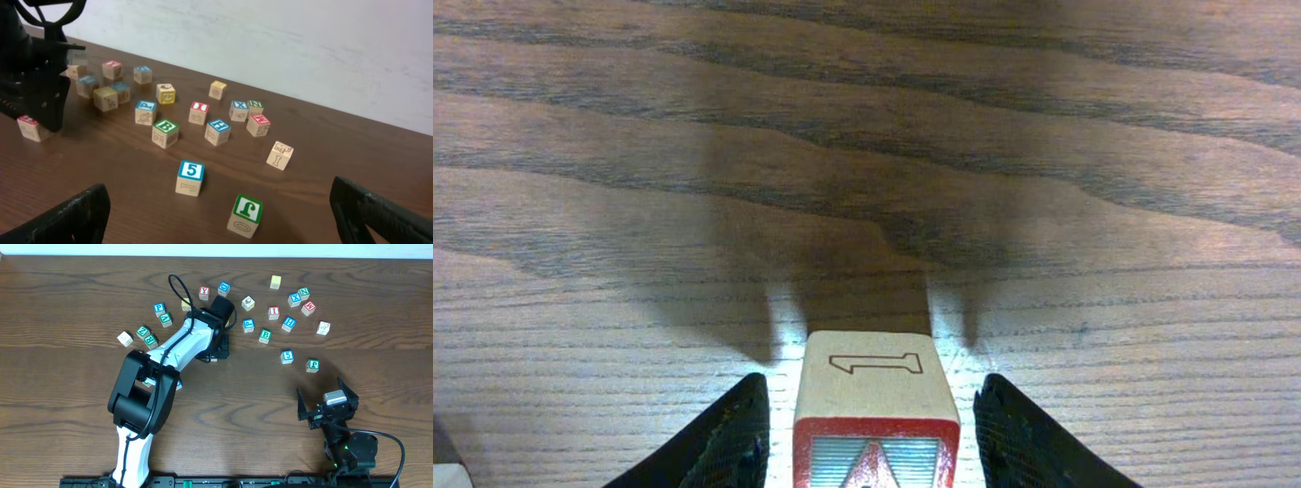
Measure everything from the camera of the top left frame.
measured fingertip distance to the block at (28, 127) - 12 inches
